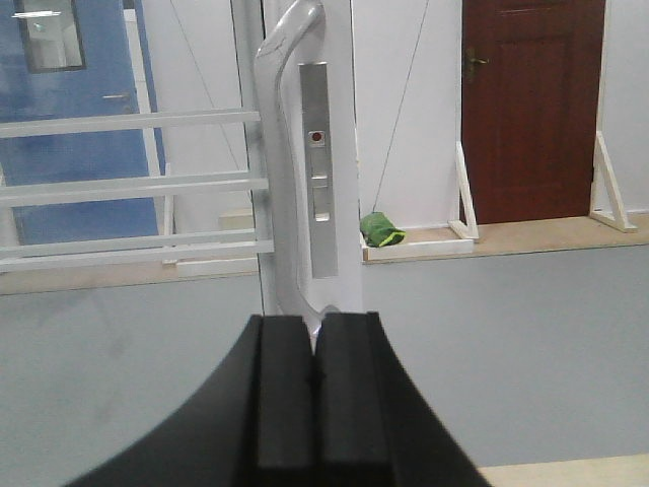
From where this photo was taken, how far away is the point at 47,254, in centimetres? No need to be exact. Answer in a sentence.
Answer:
Looking through the camera, the point at 47,254 is about 53 cm away.
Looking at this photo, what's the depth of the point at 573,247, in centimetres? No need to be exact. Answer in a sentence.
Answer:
Along the camera's viewing axis, the point at 573,247 is 272 cm out.
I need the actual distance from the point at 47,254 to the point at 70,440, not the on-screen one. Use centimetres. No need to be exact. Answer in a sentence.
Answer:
The vector from the point at 47,254 to the point at 70,440 has a length of 124 cm.
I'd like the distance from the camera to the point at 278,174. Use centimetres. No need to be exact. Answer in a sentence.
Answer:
From the lens, the point at 278,174 is about 42 cm away.
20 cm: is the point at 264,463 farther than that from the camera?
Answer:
no
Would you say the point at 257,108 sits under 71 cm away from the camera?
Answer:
yes
